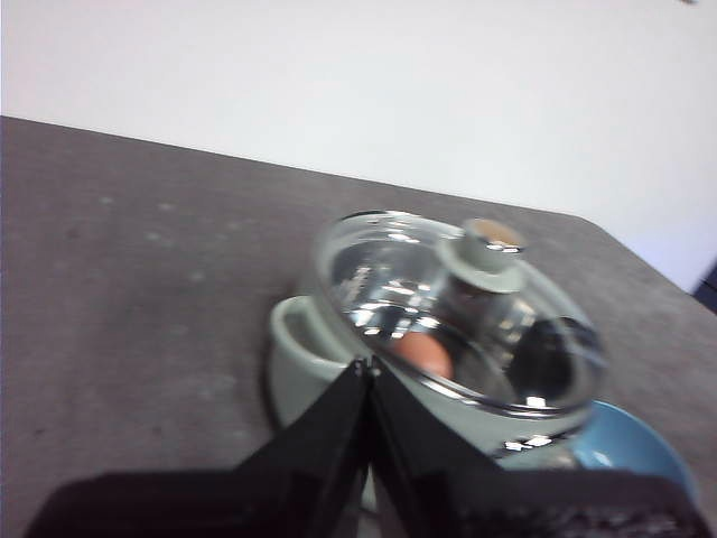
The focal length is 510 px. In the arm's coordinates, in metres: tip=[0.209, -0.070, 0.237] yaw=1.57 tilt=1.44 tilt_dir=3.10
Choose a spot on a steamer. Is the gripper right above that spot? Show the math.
Steamer: pixel (336, 358)
Where the gripper would land: below the picture
Gap right in the picture: about 0.017 m
Gap up in the picture: about 0.149 m
Picture right, in the arm's axes = (cos(yaw), sin(yaw)) = (cos(1.57), sin(1.57)) = (0.001, 1.000)
Picture up, in the arm's axes = (-sin(yaw), cos(yaw)) = (-1.000, 0.001)
Move = gap right * picture right + gap up * picture up = 0.017 * (0.001, 1.000) + 0.149 * (-1.000, 0.001) = (-0.149, 0.017) m
Goal = tip + move = (0.209, -0.070) + (-0.149, 0.017) = (0.060, -0.053) m
Length of the move = sqrt((-0.149)^2 + 0.017^2) = 0.150 m
Lined up (within 0.02 m)? 0.150 >= 0.02, so no
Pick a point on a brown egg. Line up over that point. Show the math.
Brown egg: pixel (425, 353)
Where the gripper would land: below the picture
Gap right in the picture: about 0.097 m
Gap up in the picture: about 0.224 m
Picture right, in the arm's axes = (cos(yaw), sin(yaw)) = (cos(1.57), sin(1.57)) = (0.001, 1.000)
Picture up, in the arm's axes = (-sin(yaw), cos(yaw)) = (-1.000, 0.001)
Move = gap right * picture right + gap up * picture up = 0.097 * (0.001, 1.000) + 0.224 * (-1.000, 0.001) = (-0.224, 0.097) m
Goal = tip + move = (0.209, -0.070) + (-0.224, 0.097) = (-0.015, 0.027) m
Length of the move = sqrt((-0.224)^2 + 0.097^2) = 0.244 m
Lined up to begin with (within 0.02 m)? 0.244 >= 0.02, so no
